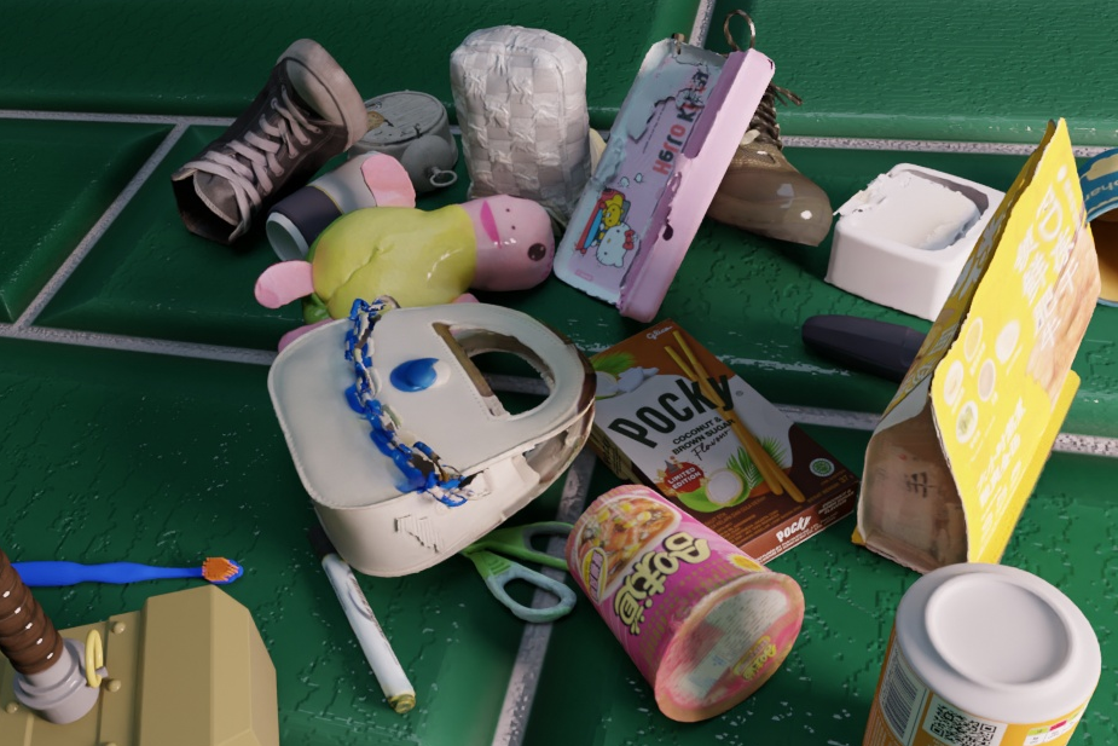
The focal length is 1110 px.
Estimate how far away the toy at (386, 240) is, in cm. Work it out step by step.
Endpoints: (254, 293), (551, 219)
Real size ≈ 23.4 cm
Size in pixels = sqrt((551 - 254)^2 + (293 - 219)^2) = 306 px
Distance = focal length * real size / size in pixels = 1110 * 23.4 / 306 = 84.9 cm
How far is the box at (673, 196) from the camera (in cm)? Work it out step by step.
Endpoints: (752, 46), (621, 315)
Real size ≈ 22.1 cm
Size in pixels = sqrt((752 - 621)^2 + (315 - 46)^2) = 299 px
Distance = focal length * real size / size in pixels = 1110 * 22.1 / 299 = 82.0 cm
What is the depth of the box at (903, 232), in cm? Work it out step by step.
Endpoints: (835, 212), (968, 257)
Real size ≈ 10.3 cm
Size in pixels = sqrt((968 - 835)^2 + (257 - 212)^2) = 140 px
Distance = focal length * real size / size in pixels = 1110 * 10.3 / 140 = 81.7 cm
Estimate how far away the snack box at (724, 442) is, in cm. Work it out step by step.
Endpoints: (593, 355), (814, 536)
Real size ≈ 18.6 cm
Size in pixels = sqrt((814 - 593)^2 + (536 - 355)^2) = 286 px
Distance = focal length * real size / size in pixels = 1110 * 18.6 / 286 = 72.2 cm
